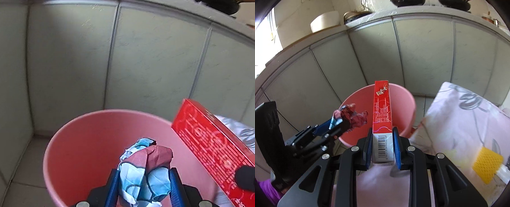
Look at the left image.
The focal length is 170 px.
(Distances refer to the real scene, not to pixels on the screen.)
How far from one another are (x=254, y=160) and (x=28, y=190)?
76.9 cm

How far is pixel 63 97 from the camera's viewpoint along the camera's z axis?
0.773 m

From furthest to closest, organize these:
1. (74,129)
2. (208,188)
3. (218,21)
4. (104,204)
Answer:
(218,21), (74,129), (208,188), (104,204)

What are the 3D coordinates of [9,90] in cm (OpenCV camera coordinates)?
(-46.1, -7.0, 56.1)

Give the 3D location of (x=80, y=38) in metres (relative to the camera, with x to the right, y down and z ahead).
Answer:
(-0.192, -0.266, 0.658)

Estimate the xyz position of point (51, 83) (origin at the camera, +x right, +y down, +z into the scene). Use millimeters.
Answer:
(-345, -98, 736)

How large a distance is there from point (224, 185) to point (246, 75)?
33.80 inches

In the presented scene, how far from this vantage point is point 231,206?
152 millimetres

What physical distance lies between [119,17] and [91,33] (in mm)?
124

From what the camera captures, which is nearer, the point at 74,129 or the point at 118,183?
the point at 118,183

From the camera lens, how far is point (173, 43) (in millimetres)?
684

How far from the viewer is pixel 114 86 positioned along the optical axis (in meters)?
0.764

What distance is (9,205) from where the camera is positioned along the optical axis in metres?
0.489

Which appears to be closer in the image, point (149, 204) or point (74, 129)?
point (149, 204)

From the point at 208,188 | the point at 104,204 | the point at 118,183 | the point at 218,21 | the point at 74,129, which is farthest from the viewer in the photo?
the point at 218,21

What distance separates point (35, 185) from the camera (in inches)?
23.86

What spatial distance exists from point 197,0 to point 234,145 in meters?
1.034

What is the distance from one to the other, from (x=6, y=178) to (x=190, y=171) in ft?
2.251

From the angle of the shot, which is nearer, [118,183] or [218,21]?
[118,183]

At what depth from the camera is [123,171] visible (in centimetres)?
10.5

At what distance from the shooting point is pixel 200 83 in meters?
0.772

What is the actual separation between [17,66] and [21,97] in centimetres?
14.9

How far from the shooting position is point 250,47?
679mm
